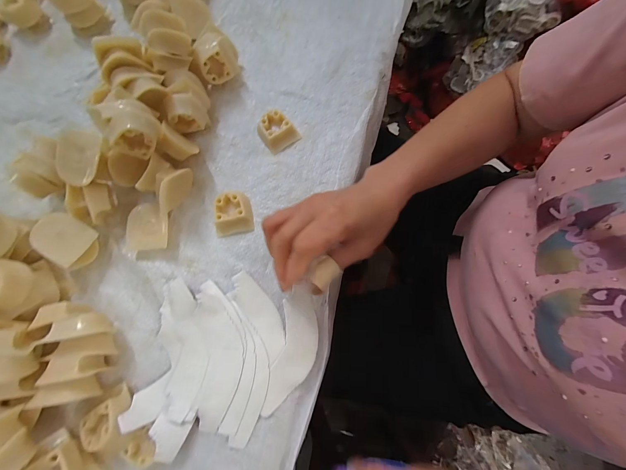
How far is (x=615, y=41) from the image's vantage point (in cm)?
19.4

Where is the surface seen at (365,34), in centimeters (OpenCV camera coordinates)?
(6.6, -25.0, 34.9)

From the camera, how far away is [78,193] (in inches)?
10.09

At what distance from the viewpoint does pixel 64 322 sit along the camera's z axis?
0.225 metres

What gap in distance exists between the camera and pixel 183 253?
282 mm

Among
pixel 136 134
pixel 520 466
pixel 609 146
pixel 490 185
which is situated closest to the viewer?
pixel 609 146

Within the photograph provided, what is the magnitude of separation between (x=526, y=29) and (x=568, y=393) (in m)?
1.142

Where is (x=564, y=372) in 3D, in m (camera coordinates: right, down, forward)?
(0.169, 0.093, 0.188)

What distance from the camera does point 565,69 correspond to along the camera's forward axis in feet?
0.730

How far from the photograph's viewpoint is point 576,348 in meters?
0.182

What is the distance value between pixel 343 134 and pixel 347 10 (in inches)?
6.93

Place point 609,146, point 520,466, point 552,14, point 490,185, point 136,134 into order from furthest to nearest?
point 552,14
point 520,466
point 490,185
point 136,134
point 609,146

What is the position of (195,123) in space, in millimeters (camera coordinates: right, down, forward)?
(-123, -117, 293)

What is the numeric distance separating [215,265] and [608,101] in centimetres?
35.9

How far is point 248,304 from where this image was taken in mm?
267

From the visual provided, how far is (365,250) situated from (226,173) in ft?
0.576

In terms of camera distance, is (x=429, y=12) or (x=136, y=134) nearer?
(x=136, y=134)

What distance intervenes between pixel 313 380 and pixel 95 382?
0.182 metres

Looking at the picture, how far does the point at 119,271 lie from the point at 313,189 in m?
0.212

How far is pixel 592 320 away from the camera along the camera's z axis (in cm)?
17.7

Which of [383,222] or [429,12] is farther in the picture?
[429,12]

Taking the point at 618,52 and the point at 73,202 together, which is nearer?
the point at 618,52

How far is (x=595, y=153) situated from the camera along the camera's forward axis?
0.195m
